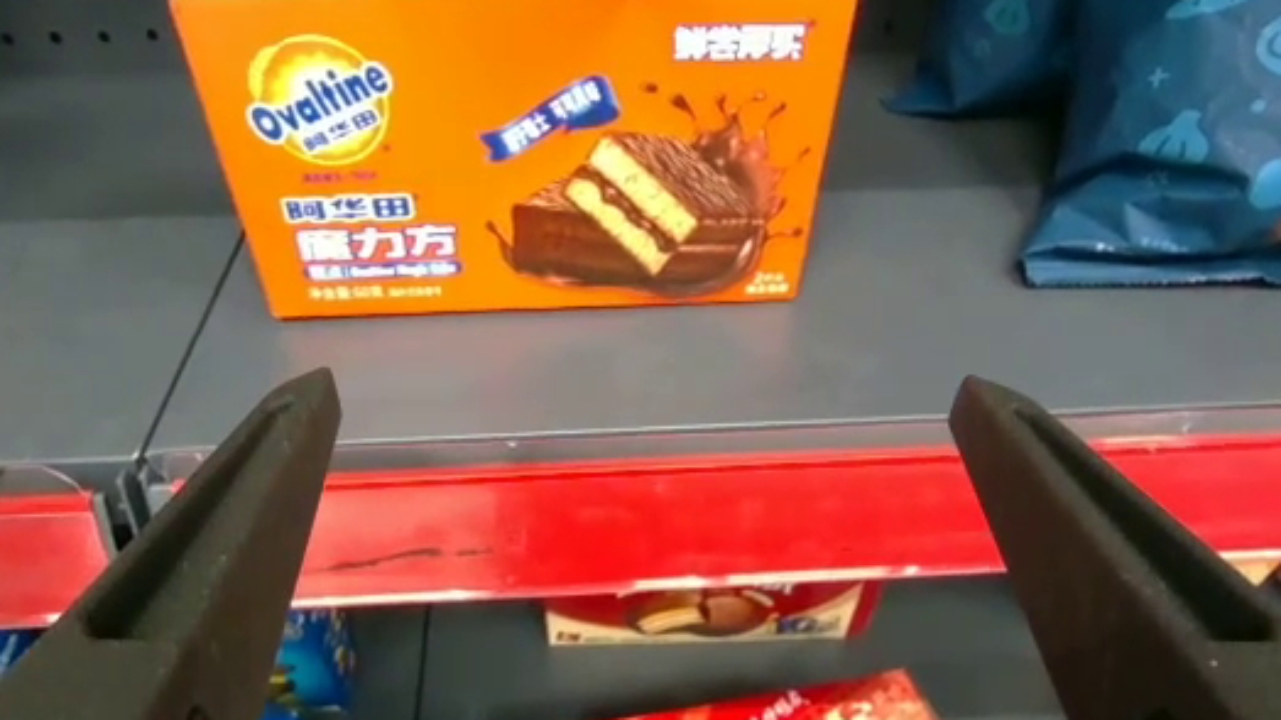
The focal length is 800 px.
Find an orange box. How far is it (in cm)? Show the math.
Location: (508, 145)
Edge pixels: (219, 150), (824, 150)
Size in pixels = 824 − 219 = 605 px
Actual size ≈ 17.0 cm
Depth = focal length × actual size ÷ size in pixels = 800 × 17.0 ÷ 605 = 22.5 cm
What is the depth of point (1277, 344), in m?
0.245
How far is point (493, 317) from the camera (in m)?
0.262
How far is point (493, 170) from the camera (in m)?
0.229
